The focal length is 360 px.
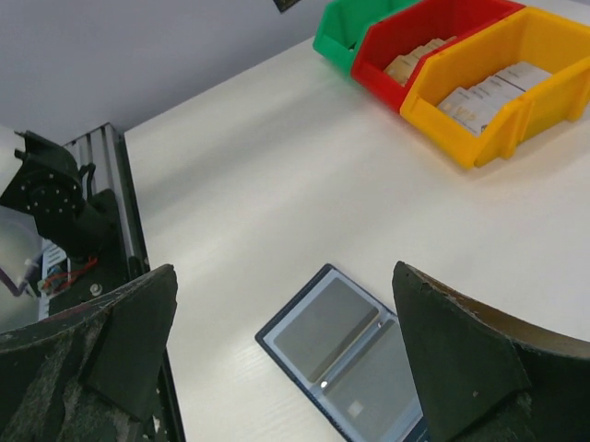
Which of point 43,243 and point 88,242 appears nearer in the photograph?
point 88,242

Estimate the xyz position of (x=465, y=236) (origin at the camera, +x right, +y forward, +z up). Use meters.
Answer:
(0.164, 0.347, -0.012)

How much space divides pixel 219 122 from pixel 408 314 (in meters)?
0.52

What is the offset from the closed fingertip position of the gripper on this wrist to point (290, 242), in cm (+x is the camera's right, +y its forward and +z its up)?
(-0.1, 25.0, 0.0)

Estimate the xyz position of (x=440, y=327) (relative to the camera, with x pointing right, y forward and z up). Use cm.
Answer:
(4.2, 10.4, -3.0)

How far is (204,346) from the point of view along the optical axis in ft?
1.15

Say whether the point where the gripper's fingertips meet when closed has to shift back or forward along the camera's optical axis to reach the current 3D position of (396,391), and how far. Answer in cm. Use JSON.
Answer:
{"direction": "forward", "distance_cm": 12.8}

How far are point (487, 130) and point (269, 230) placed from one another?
247mm

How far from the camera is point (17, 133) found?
37.2 centimetres

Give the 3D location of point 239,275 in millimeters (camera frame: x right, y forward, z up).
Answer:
(-60, 391, -56)

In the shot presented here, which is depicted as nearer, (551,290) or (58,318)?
(58,318)

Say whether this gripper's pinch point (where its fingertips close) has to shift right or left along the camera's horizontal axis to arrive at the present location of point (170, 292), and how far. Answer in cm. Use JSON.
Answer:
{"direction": "left", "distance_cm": 4.4}

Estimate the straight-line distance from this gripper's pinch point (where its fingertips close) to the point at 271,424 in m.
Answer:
0.20

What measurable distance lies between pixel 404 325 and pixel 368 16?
0.60m

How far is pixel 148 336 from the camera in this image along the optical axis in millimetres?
117

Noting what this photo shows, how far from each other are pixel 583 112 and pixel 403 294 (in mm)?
400

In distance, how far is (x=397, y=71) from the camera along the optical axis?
50.1 cm

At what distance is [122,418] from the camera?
0.10 metres

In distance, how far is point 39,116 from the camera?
0.63 meters

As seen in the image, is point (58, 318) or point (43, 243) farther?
point (43, 243)

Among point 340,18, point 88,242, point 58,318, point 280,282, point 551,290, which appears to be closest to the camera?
point 58,318

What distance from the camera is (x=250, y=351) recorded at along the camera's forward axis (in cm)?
33.6

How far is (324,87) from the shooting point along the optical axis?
0.56m

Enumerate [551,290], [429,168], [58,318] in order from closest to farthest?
[58,318]
[551,290]
[429,168]

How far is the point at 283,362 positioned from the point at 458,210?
22.8 centimetres

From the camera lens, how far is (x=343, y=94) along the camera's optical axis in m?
0.54

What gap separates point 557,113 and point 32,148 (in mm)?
555
